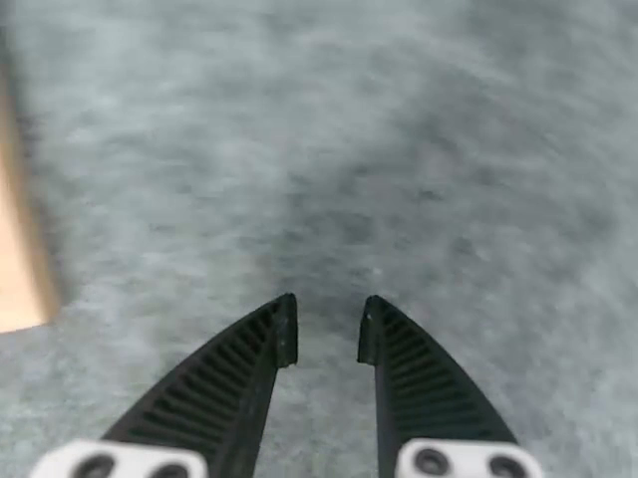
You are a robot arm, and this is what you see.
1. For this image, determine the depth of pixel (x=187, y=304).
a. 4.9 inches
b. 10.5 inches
a.
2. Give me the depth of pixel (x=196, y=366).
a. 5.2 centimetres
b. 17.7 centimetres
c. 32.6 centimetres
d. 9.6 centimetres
d.
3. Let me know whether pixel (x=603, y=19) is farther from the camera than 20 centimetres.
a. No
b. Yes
a.
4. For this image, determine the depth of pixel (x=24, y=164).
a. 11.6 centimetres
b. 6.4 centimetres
a.
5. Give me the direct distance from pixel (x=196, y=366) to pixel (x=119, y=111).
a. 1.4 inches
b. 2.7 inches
b.
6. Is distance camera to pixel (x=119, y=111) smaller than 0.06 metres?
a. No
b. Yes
a.
